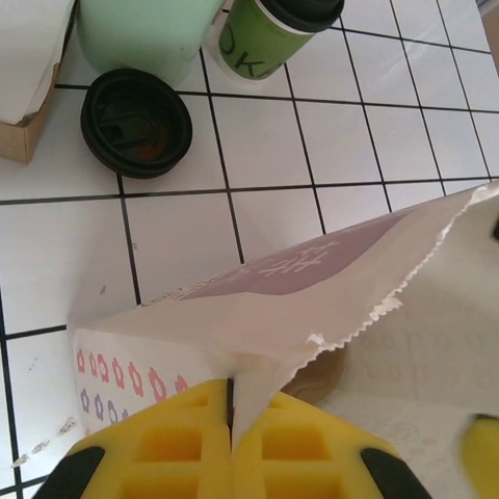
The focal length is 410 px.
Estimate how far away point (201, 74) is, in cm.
40.5
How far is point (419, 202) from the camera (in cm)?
49.2
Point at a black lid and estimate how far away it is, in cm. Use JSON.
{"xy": [135, 120], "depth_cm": 34.7}
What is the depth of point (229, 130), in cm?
40.4
